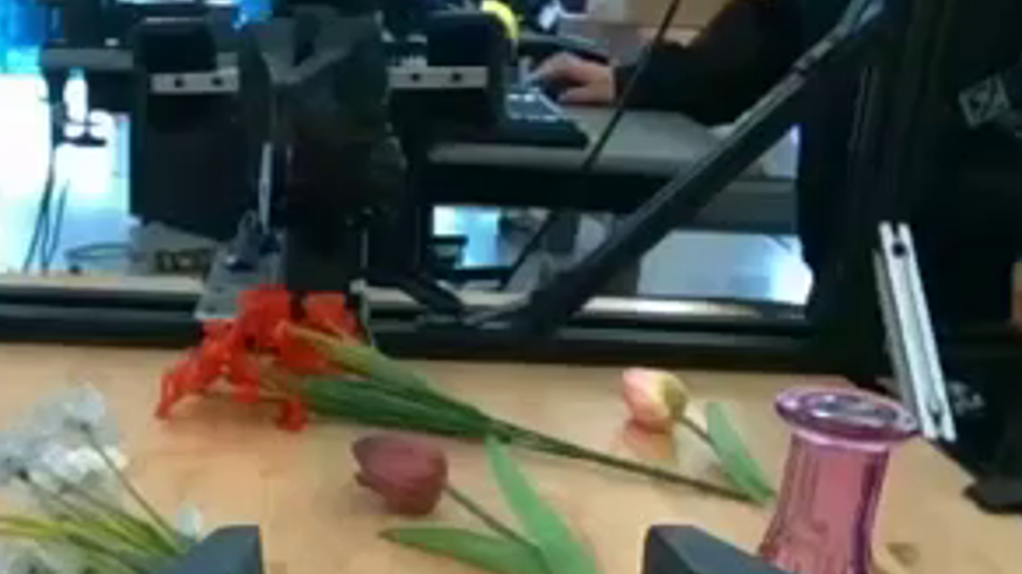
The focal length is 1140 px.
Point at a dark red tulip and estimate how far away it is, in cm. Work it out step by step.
Location: (400, 460)
Opposite edges: (358, 476), (446, 476)
Size in the image = 446 − 358 = 88 px
Real size ≈ 4.2 cm
Depth = focal length × real size / size in the image = 1140 × 4.2 / 88 = 54.4 cm
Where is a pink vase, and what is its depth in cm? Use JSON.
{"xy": [852, 425], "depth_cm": 26.7}
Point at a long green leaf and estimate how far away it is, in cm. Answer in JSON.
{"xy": [572, 565], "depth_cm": 50.8}
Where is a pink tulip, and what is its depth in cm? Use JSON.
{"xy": [659, 393], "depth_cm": 66.9}
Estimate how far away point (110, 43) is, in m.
1.318
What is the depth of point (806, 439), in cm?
27.1
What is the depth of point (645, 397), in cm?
66.9
